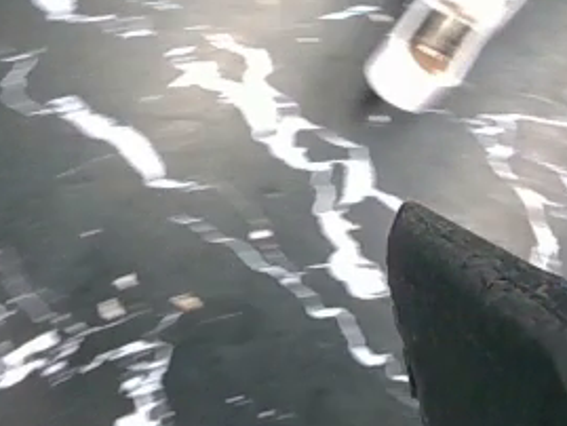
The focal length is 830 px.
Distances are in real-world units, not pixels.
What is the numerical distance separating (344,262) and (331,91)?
0.06 m

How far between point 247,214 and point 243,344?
48 mm

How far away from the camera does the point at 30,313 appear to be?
30.8 cm

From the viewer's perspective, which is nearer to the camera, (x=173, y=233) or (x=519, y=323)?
(x=519, y=323)

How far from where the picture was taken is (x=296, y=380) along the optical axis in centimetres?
31.4

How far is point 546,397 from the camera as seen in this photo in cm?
9.7

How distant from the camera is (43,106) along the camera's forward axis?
1.003ft

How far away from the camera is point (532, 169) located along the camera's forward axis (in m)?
0.32

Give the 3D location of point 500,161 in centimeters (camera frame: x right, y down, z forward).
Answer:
(7.8, -2.0, 31.6)

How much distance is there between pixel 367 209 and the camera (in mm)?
314

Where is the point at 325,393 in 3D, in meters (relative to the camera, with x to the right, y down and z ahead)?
(0.014, 0.065, 0.315)

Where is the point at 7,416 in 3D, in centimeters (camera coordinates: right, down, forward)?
(-10.4, 7.7, 30.9)

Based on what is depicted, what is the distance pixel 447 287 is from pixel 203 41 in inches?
8.09

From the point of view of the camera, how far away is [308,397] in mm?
315

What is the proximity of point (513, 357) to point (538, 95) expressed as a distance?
0.754 feet

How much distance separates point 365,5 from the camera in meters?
0.31

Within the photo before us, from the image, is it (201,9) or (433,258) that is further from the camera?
(201,9)

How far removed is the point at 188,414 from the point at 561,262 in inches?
5.73

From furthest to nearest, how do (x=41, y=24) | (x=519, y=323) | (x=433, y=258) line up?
(x=41, y=24)
(x=433, y=258)
(x=519, y=323)

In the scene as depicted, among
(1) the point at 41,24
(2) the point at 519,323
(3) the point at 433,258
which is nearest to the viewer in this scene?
(2) the point at 519,323

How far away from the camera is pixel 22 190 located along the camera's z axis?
306 millimetres

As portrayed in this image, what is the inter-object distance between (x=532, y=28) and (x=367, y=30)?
60 mm

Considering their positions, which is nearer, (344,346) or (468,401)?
(468,401)
